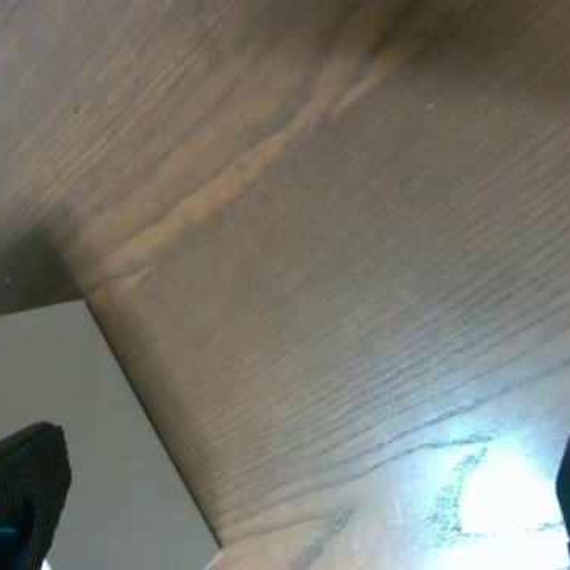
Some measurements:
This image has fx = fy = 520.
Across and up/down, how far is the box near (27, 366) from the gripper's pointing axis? 15.3 cm to the left, 8.6 cm down
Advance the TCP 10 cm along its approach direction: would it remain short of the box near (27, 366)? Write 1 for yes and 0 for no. 1
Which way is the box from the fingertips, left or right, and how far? 15.3 cm to the left
